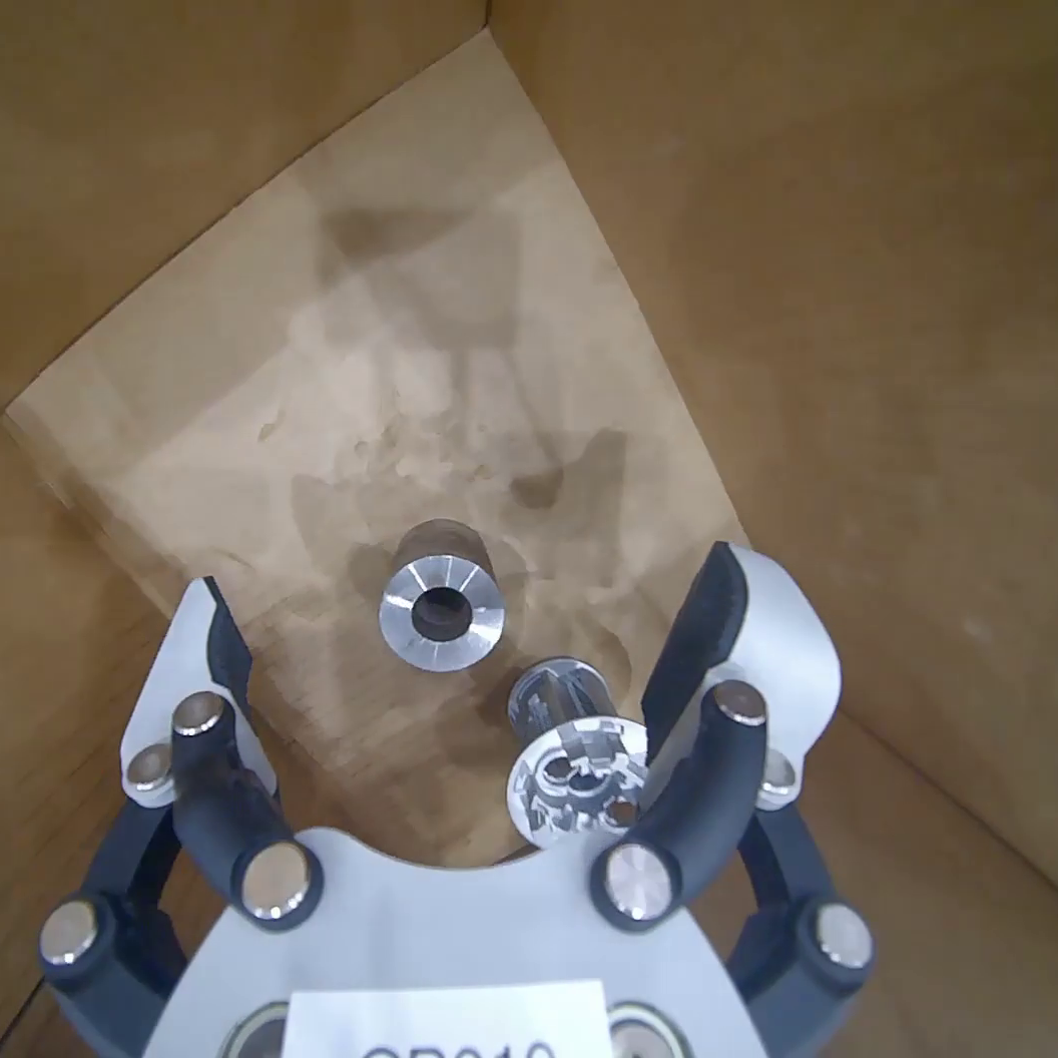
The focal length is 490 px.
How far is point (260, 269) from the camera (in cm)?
16.8
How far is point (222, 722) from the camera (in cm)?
8.3
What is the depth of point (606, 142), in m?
0.135
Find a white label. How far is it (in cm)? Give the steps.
Pixel: (450, 1018)
Edges: (288, 1018), (607, 1018)
Size in the image = 607 - 288 = 319 px
Physical size ≈ 3.6 cm
Distance = focal length × physical size / size in the image = 490 × 3.6 / 319 = 5.5 cm
